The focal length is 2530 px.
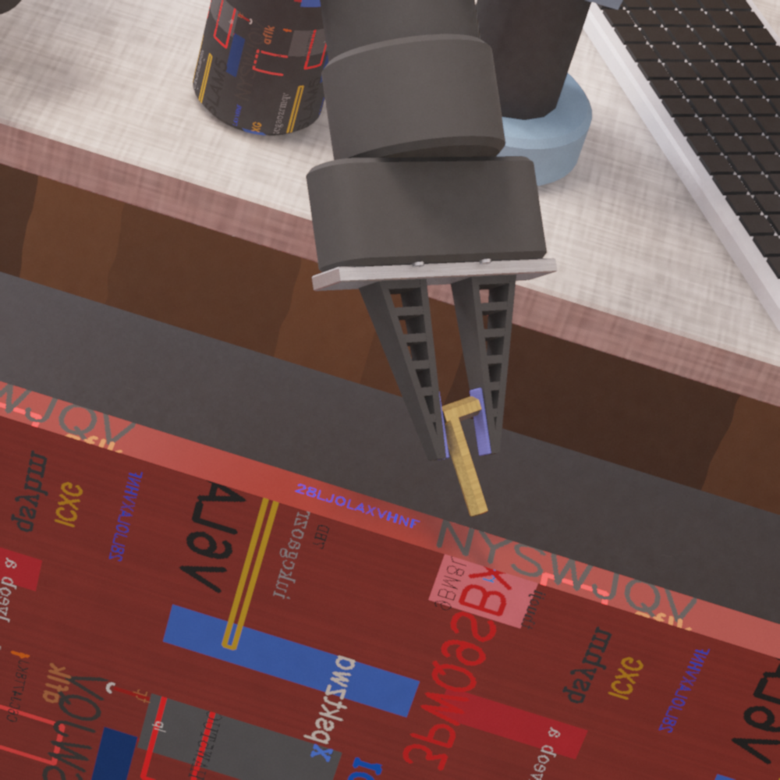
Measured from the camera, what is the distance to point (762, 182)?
1497mm

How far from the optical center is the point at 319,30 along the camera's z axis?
4.585ft

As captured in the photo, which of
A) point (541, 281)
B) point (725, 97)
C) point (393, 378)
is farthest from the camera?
point (393, 378)

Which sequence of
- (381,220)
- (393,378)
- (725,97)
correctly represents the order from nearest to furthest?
(381,220) → (725,97) → (393,378)

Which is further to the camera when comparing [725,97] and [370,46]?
[725,97]

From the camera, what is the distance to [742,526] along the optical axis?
7.558 ft

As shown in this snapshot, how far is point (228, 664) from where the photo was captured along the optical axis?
1.092 metres

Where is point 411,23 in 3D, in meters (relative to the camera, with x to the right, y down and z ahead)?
(0.009, -0.146, 1.007)

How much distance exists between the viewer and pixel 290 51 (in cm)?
139.9

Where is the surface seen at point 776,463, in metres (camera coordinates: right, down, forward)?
(0.350, 0.067, 2.292)

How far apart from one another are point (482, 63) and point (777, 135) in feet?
1.841

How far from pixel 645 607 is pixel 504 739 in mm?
98

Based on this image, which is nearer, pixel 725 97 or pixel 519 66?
pixel 519 66

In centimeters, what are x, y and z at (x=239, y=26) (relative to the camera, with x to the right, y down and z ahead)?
(-8.3, -20.0, 139.6)

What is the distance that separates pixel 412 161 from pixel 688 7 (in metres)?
0.665

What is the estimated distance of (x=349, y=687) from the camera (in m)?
1.087

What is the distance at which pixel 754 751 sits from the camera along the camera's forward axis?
106.5 centimetres

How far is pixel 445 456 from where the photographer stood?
1013mm

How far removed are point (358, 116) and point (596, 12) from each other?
62.9 centimetres

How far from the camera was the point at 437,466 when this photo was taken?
226.5cm

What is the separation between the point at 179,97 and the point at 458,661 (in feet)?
1.642

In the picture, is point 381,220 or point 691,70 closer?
point 381,220

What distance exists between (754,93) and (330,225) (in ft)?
2.097
